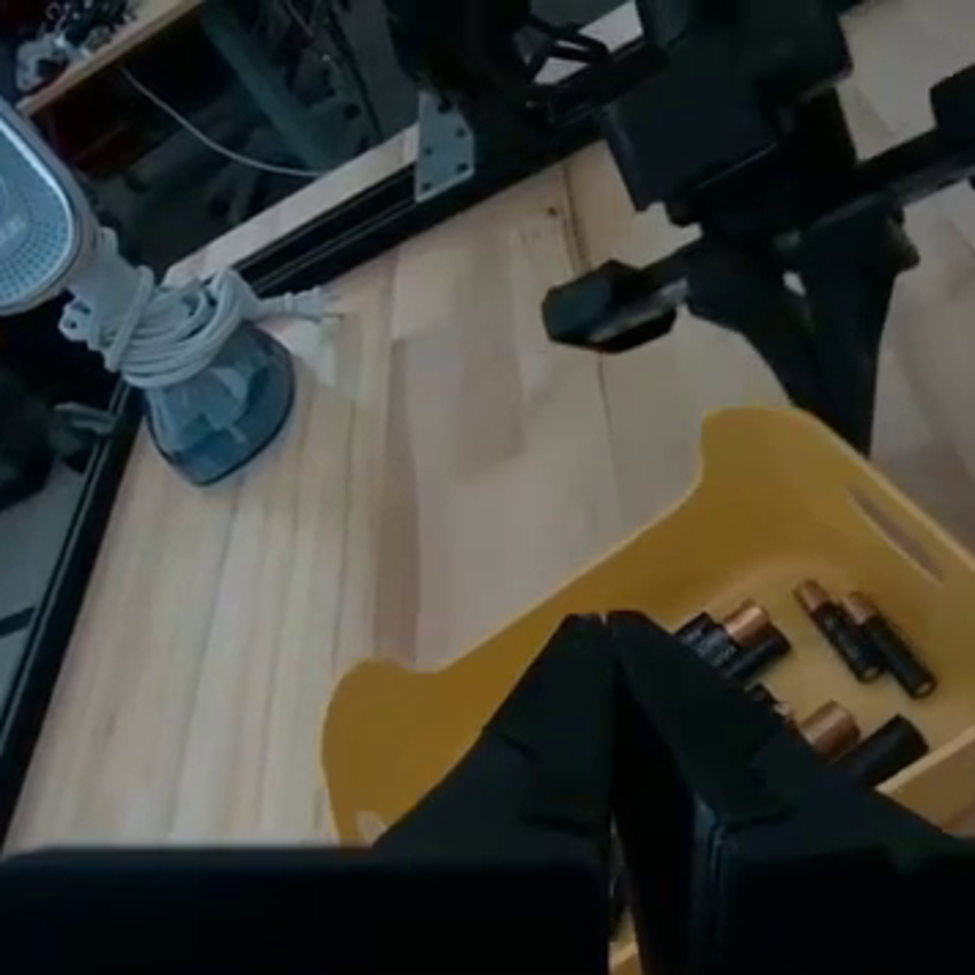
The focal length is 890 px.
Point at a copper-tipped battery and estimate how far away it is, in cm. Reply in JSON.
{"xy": [883, 639], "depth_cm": 30.5}
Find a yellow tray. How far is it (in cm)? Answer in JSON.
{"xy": [792, 516], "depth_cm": 33.8}
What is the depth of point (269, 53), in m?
2.87
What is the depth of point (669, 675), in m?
0.09
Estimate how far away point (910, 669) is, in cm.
29.4
